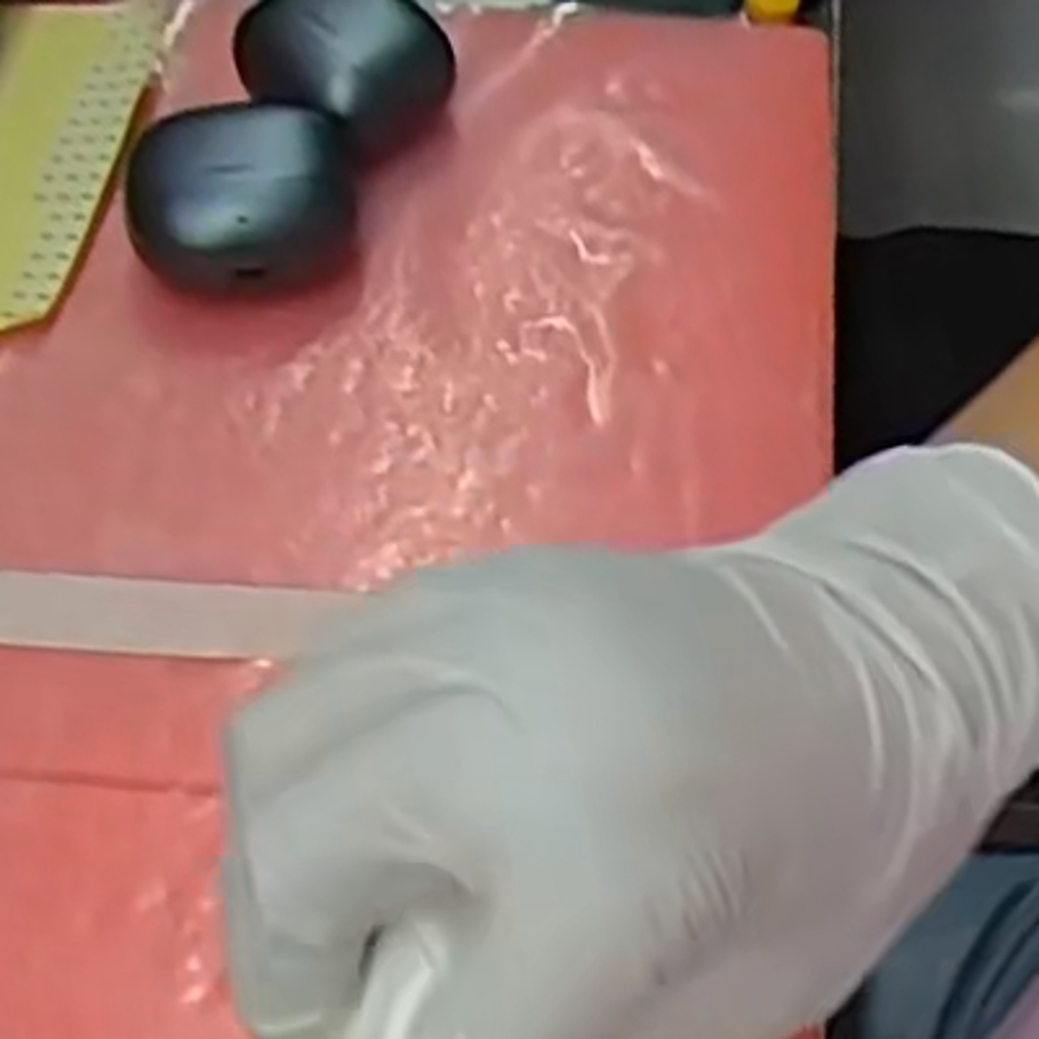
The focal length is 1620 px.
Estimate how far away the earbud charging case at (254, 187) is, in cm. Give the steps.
Opposite edges: (124, 197), (356, 197)
Actual size ≈ 5.7 cm
Size in pixels = 356 - 124 = 232 px
Depth = focal length × actual size / size in pixels = 1620 × 5.7 / 232 = 39.8 cm
